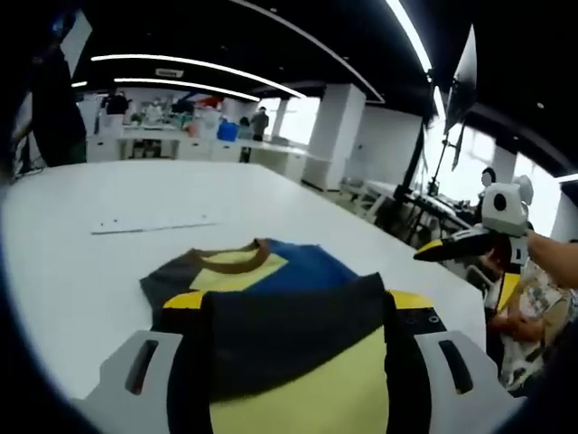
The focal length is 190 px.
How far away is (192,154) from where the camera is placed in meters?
1.869

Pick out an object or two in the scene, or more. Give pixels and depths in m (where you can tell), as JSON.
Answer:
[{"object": "thin pale strip", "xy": [149, 225], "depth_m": 0.279}, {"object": "white table", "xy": [63, 262]}]

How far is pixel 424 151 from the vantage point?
605 millimetres

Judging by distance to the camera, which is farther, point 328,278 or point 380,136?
point 380,136

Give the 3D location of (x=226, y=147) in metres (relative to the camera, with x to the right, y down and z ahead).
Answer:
(-0.858, -0.799, 2.115)

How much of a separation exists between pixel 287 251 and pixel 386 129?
4.610 metres

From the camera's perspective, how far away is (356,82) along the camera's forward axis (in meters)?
3.369

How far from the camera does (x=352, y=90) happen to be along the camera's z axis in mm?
3407

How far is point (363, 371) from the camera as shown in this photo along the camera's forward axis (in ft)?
0.479

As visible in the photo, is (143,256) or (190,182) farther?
(190,182)

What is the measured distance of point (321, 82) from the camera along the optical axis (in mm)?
3866

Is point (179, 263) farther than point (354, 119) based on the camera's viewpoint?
No

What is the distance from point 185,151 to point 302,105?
418.0 centimetres

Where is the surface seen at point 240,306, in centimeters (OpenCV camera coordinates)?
(-6.6, 10.8, 19.9)

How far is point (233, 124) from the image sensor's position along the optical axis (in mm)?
2193

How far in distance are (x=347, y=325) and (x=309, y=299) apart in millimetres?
63

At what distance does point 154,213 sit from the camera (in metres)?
0.320

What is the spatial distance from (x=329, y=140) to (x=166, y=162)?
3695mm
